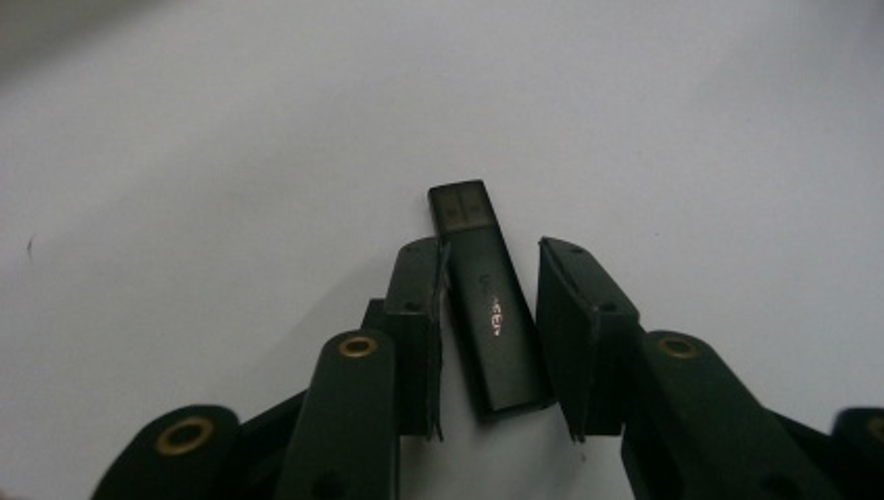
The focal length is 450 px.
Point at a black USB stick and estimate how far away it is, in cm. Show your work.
Location: (499, 340)
Endpoints: (451, 306), (519, 289)
Apparent size = √((519 - 451)² + (306 - 289)²) = 70 px
Physical size ≈ 1.5 cm
Depth = focal length × physical size / apparent size = 450 × 1.5 / 70 = 9.6 cm
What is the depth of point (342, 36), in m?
0.164
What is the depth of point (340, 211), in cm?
12.7
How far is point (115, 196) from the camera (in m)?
0.126
